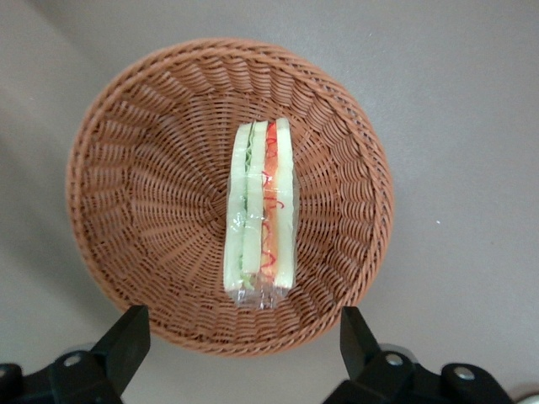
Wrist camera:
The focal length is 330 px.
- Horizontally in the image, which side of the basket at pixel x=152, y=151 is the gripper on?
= right
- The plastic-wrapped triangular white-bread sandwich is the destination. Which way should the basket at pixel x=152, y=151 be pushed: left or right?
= right
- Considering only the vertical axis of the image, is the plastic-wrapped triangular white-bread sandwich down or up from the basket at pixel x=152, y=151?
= down
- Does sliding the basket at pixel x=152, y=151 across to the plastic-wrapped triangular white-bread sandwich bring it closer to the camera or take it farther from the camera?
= closer
